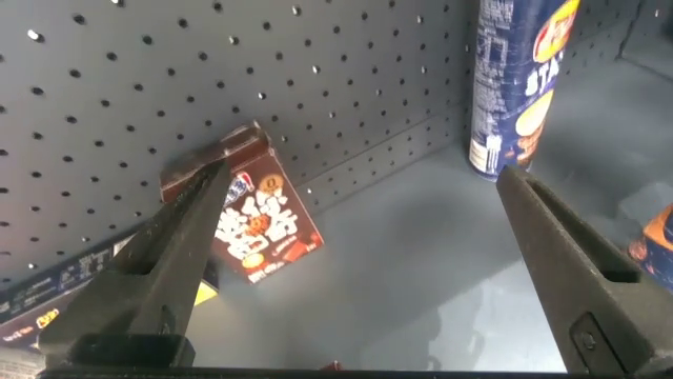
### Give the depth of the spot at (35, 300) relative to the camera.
282 mm.

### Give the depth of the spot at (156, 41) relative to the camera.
223 mm.

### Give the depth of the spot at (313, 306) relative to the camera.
335 mm.

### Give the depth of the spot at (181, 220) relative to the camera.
93 mm.

